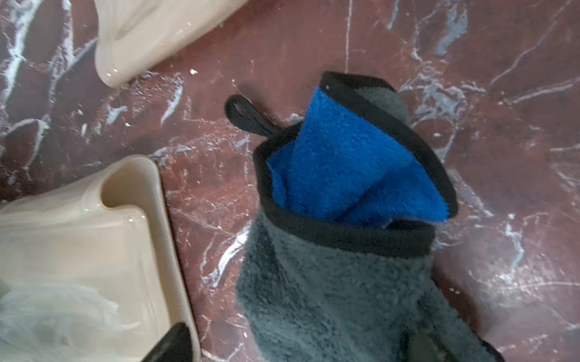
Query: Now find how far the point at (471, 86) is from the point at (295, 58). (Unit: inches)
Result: Somewhere around 4.1 inches.
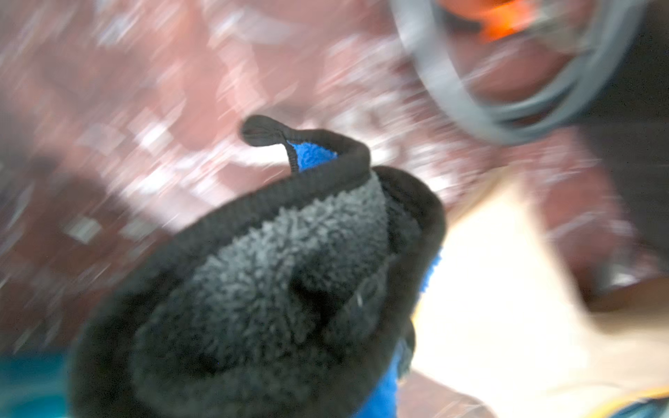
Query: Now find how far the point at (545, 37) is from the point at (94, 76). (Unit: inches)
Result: Somewhere around 12.1 inches.
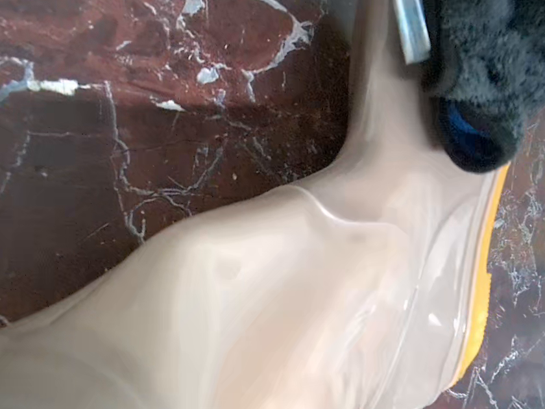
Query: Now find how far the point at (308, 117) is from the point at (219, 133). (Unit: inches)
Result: Somewhere around 2.6 inches.
